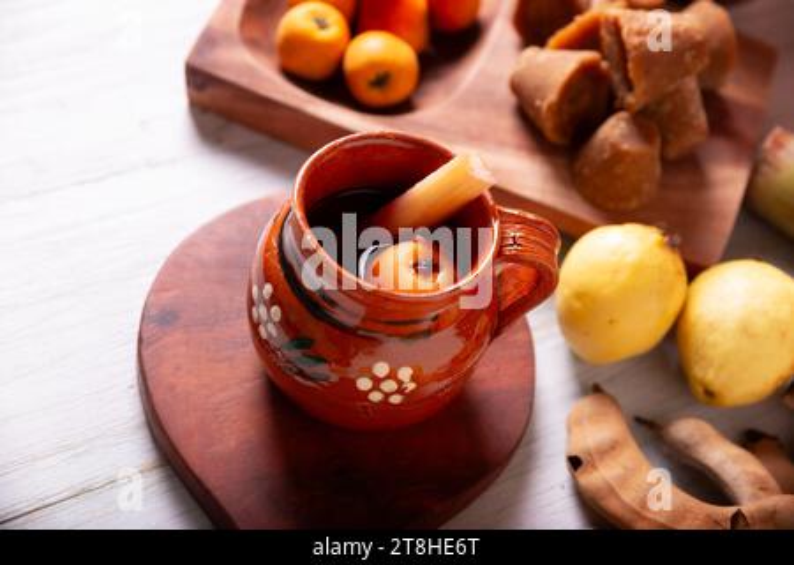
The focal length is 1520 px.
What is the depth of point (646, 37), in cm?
66.2
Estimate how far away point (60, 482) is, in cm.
59.7
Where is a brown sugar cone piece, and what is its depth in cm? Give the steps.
Pixel: (650, 55)
Opposite edges: (606, 57), (706, 50)
Span in the image = sqrt((706 - 606)**2 + (57 - 50)**2) = 100 px
Actual span ~ 4.4 cm
Distance from the camera = focal length * actual span / span in the image = 1520 * 4.4 / 100 = 66.9 cm
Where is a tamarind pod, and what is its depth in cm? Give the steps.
Pixel: (719, 459)
Opposite edges: (657, 424), (773, 495)
Span in the image = sqrt((773 - 657)**2 + (495 - 424)**2) = 136 px
Actual span ~ 5.5 cm
Distance from the camera = focal length * actual span / span in the image = 1520 * 5.5 / 136 = 61.5 cm
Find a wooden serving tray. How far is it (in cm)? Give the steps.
Pixel: (286, 442)
Opposite edges: (138, 343), (487, 484)
Span in the image = sqrt((487 - 138)**2 + (484 - 343)**2) = 376 px
Actual span ~ 14.6 cm
Distance from the camera = focal length * actual span / span in the image = 1520 * 14.6 / 376 = 59.0 cm
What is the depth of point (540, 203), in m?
0.672
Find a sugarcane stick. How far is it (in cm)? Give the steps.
Pixel: (436, 195)
Opposite edges: (369, 225), (486, 168)
Span in the image = sqrt((486 - 369)**2 + (225 - 168)**2) = 130 px
Actual span ~ 4.6 cm
Distance from the camera = focal length * actual span / span in the image = 1520 * 4.6 / 130 = 53.8 cm
